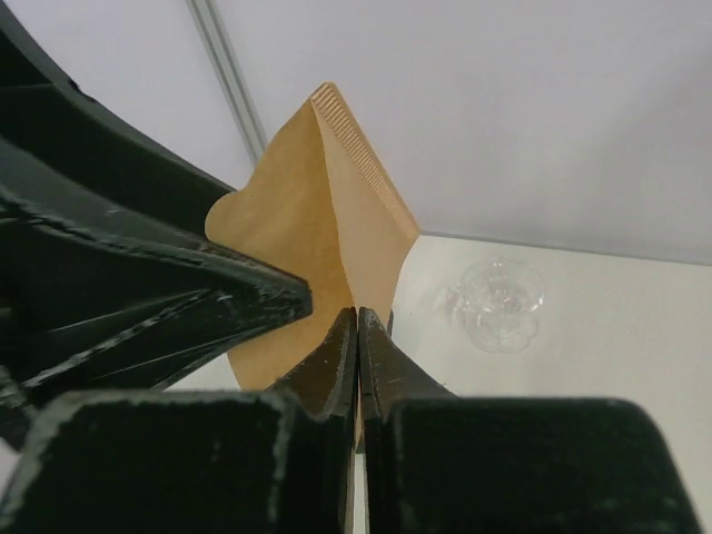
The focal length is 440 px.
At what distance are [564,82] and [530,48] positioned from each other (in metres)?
0.06

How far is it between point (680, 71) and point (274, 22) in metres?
0.54

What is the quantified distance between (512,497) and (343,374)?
62mm

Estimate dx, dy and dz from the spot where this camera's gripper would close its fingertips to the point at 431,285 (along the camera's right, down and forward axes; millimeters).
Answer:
(111, 8, 536)

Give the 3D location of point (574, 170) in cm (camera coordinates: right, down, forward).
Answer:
(30.1, -13.9, 61.0)

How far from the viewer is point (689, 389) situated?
18.93 inches

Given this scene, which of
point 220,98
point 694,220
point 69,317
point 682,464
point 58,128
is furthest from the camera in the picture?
point 220,98

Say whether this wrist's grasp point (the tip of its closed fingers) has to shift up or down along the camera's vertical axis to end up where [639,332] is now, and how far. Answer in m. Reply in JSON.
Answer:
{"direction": "down", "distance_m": 0.063}

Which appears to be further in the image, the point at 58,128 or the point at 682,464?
the point at 682,464

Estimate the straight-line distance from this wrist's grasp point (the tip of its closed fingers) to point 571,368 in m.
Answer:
0.47

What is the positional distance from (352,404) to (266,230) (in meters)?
0.08

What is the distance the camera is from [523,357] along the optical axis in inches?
21.89

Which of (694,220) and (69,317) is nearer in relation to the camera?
(69,317)

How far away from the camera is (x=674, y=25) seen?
18.03 inches

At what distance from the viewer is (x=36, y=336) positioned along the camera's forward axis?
107mm

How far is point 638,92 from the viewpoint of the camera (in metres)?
0.51

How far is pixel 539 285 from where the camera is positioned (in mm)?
637

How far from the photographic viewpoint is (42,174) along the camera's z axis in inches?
3.65

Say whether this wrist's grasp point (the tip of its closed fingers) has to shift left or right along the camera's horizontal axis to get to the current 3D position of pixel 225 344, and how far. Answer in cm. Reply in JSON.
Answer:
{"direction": "left", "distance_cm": 4.1}

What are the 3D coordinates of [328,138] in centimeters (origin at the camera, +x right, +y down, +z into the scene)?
(-1.0, -4.1, 13.5)

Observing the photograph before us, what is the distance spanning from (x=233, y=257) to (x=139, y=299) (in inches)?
1.06

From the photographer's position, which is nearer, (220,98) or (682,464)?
(682,464)

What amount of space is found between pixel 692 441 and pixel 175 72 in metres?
0.82

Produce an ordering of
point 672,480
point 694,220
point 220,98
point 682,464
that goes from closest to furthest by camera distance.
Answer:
1. point 672,480
2. point 682,464
3. point 694,220
4. point 220,98

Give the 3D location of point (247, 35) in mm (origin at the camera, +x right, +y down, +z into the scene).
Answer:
(-180, -372, 685)

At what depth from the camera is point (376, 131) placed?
0.71 meters

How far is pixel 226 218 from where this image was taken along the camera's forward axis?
0.14 meters
